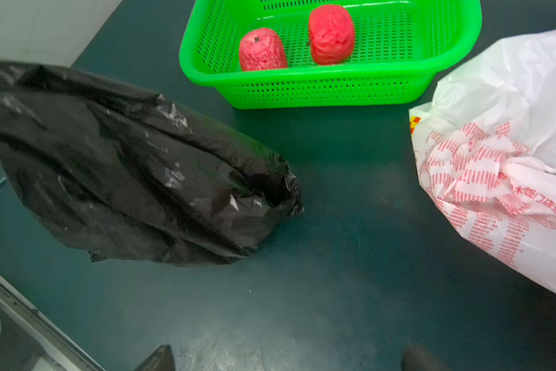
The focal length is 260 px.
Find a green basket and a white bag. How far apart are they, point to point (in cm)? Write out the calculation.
Green basket: at (417, 26), depth ≈ 41.4 cm
White bag: at (531, 131), depth ≈ 26.1 cm
Offset across the image ≈ 20.4 cm
Depth offset = 41.4 − 26.1 = 15.3 cm
Distance = √(offset across the image² + depth offset²) = √(20.4² + 15.3²) = 25.5 cm
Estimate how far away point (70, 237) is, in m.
0.20
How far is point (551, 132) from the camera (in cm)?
25.4
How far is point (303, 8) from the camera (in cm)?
47.4
